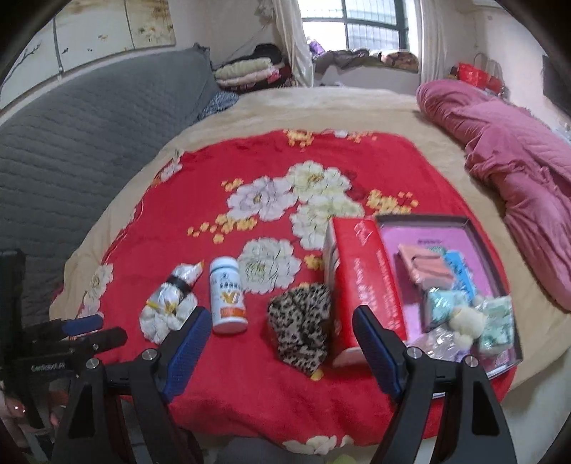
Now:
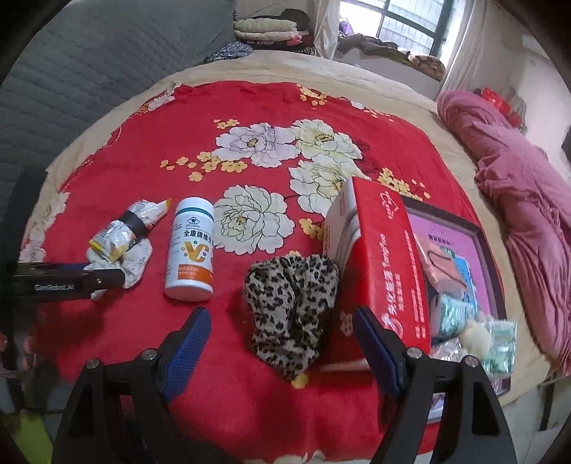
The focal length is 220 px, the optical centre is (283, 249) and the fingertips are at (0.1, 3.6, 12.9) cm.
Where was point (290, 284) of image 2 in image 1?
[297, 308]
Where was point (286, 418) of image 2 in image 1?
[311, 405]
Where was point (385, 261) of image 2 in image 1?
[359, 279]
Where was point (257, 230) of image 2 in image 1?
[273, 273]
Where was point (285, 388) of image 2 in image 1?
[307, 381]
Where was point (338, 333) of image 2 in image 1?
[334, 335]
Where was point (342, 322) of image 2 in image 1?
[335, 327]
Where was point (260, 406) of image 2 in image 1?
[291, 397]
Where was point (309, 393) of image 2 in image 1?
[325, 384]
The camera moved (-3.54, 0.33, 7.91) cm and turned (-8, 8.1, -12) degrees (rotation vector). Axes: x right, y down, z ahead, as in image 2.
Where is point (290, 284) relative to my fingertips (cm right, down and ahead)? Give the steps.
In image 1: (297, 308)
Lens distortion: small
Corrected for the turn = (297, 308) rotated by (8, -8.1, 12) degrees = (257, 275)
Shift in x = 257 − 290 = -33 px
Pixels from centre = 257 − 283 = -26 px
Depth = (focal length × move right − pixels from centre × move ahead) ÷ shift = (220 × (-3.54) − (-26) × 7.91) ÷ (-33) = (-778.8 − (-205.66)) ÷ (-33) = -573.14 ÷ (-33) = 17.4 cm
Right of the camera = (x − centre x) × depth ÷ focal length = (290 − 283) × 17.4 ÷ 220 = 0.6 cm
Down from the camera = (y − centre y) × depth ÷ focal length = (284 − 249) × 17.4 ÷ 220 = 2.8 cm
Offset = (right, down, depth) − fingertips = (0.6, 2.8, 17.4) − (0.1, 3.6, 12.9) = (0.5, -0.8, 4.5) cm
Between the fingers? no
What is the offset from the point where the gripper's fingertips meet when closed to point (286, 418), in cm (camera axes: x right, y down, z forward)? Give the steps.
In image 1: (311, 405)
Lens distortion: large, but it has little effect on this depth
Corrected for the turn = (311, 405) rotated by (8, -8.1, 12) degrees = (252, 362)
Shift in y = 362 − 418 = -56 px
Pixels from centre = 362 − 249 = 113 px
Depth = (focal length × move down − pixels from centre × move ahead) ÷ shift = (220 × 0.33 − 113 × 7.91) ÷ (-56) = (72.6 − 893.83) ÷ (-56) = -821.23 ÷ (-56) = 14.7 cm
Right of the camera ≈ 0.3 cm
Down from the camera ≈ 14.5 cm
Offset = (right, down, depth) − fingertips = (0.3, 14.5, 14.7) − (0.1, 3.6, 12.9) = (0.2, 10.9, 1.8) cm
Between the fingers? no
